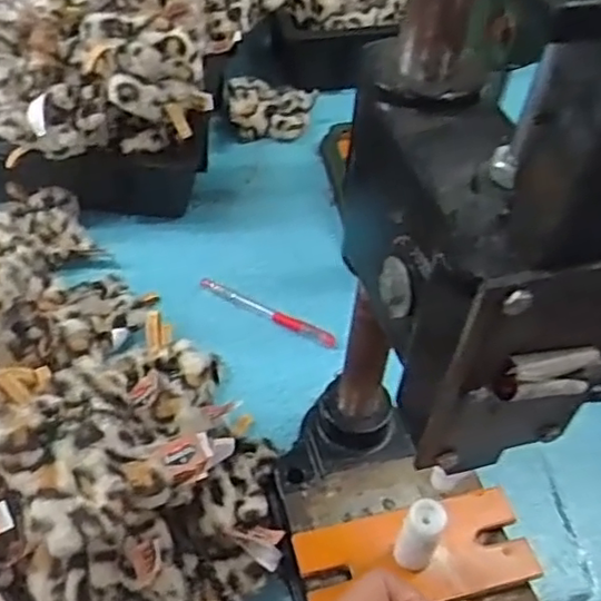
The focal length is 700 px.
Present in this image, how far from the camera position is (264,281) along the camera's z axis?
28.51 inches

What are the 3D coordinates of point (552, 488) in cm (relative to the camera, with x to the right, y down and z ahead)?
(20.9, 15.6, 58.6)

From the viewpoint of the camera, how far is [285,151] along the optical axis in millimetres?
871

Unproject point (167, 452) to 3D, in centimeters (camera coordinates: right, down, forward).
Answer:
(-9.1, 10.4, 47.0)

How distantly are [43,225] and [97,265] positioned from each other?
0.222 ft

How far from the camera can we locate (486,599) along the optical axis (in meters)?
0.480

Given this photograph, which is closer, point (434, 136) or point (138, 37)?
point (434, 136)

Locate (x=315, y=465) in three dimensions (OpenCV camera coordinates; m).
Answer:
(0.011, 0.130, 0.547)

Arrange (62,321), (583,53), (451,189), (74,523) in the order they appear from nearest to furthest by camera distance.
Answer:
(583,53)
(451,189)
(74,523)
(62,321)

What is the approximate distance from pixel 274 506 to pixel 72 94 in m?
0.425

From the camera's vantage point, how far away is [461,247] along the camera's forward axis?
0.268 m

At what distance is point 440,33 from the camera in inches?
12.50

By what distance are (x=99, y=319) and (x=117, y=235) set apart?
0.528 ft

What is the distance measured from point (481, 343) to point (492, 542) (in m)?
0.293

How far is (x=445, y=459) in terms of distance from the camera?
329 millimetres

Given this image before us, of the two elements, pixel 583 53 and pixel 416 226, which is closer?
pixel 583 53

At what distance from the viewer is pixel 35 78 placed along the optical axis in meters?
0.642

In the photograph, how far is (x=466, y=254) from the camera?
26.5cm

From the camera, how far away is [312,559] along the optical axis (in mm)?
482

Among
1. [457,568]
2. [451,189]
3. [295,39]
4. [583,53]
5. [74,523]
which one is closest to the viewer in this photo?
[583,53]

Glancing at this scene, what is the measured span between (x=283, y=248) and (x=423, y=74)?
43.8 cm

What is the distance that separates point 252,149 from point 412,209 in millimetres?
584
